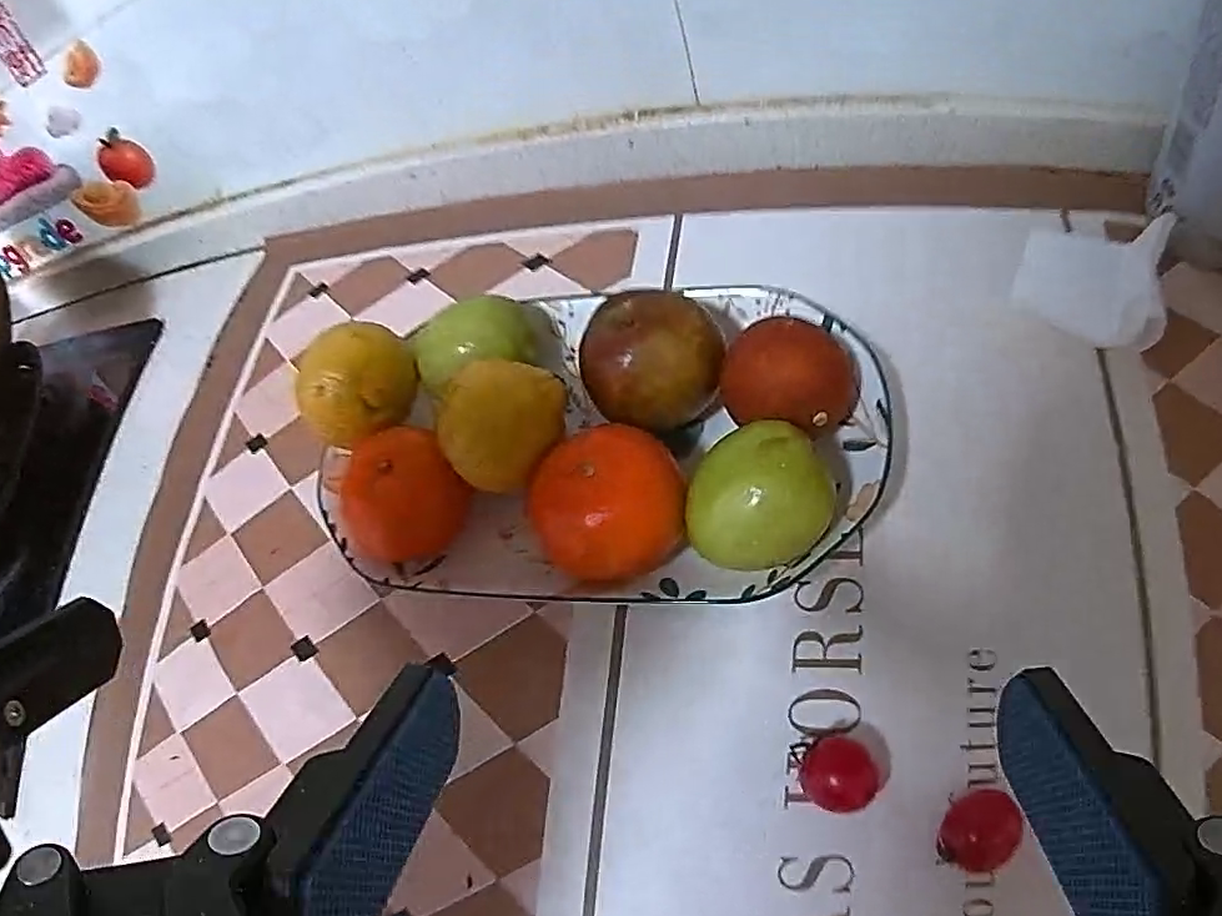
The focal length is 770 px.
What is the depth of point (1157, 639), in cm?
28.2
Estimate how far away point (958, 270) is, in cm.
38.8
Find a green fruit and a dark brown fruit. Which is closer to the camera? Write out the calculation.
Green fruit: at (762, 494), depth ≈ 27.9 cm
Dark brown fruit: at (650, 355), depth ≈ 31.3 cm
Depths: 27.9 < 31.3
Closer: green fruit
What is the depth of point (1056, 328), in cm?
36.2
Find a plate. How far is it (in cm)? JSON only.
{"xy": [497, 557], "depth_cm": 33.7}
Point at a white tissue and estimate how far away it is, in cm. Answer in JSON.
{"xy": [1094, 286], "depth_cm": 35.5}
